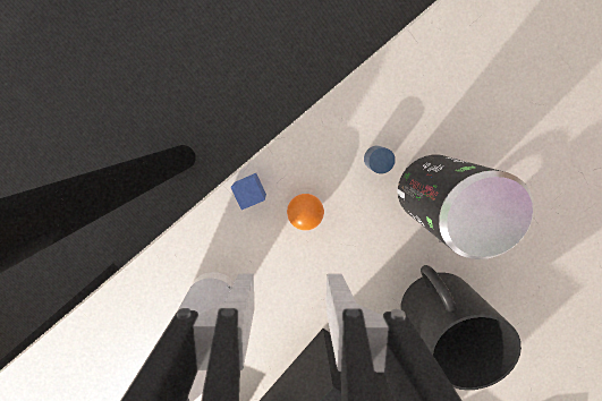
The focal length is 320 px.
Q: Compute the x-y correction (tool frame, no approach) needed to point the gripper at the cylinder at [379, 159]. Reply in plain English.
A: The gripper is lined up with the cylinder at [379, 159] once it moves 90 millimeters right and 32 millimeters up.
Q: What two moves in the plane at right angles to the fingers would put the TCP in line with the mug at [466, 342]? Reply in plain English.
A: Relative to where the gripper currently aims, the mug at [466, 342] lies 207 millimeters right and 182 millimeters down.
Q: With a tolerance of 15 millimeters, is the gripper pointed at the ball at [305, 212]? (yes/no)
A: no
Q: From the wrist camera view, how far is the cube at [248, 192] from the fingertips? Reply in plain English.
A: Straight-line range from the fingertips to the cube at [248, 192]: 201 millimeters.
